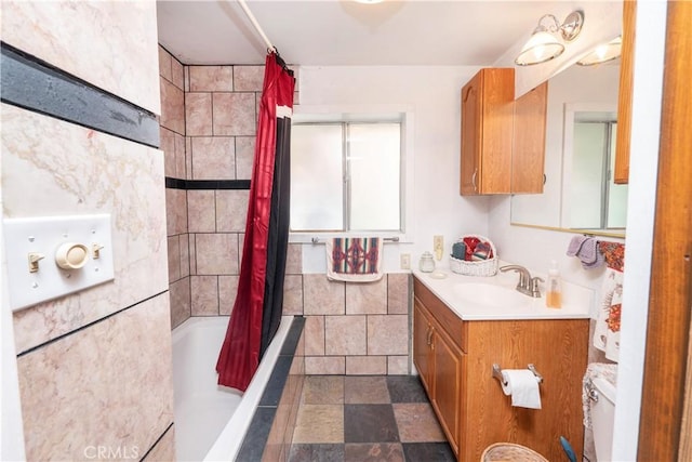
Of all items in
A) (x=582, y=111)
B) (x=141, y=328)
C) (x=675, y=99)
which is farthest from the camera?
(x=582, y=111)

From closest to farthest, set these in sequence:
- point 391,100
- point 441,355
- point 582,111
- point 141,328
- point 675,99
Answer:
point 675,99 < point 141,328 < point 582,111 < point 441,355 < point 391,100

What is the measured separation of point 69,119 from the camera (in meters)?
0.38

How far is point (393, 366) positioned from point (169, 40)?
2.63m

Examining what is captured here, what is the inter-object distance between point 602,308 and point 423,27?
5.34 feet

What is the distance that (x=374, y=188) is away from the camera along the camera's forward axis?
7.63 ft

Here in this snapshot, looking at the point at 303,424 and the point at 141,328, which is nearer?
the point at 141,328

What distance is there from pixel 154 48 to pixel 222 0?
1236mm

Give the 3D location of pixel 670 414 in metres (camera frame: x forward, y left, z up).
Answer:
(0.33, -0.37, -0.21)

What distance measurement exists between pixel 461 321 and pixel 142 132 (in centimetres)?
133

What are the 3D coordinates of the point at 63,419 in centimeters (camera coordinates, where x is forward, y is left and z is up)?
(36, 35, -23)

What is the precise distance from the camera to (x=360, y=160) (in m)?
2.30

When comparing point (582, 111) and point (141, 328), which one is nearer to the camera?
point (141, 328)

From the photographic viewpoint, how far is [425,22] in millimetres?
1590

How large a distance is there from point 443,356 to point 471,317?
0.39 meters

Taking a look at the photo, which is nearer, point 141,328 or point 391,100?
point 141,328

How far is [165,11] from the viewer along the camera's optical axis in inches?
59.3

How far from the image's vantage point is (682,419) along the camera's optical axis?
32 centimetres

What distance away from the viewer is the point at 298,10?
1.50 metres

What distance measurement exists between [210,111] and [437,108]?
1621 millimetres

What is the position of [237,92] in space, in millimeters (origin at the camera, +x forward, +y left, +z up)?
(2072, 770, 981)

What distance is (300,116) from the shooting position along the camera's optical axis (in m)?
2.16

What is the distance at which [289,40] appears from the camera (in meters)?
1.77
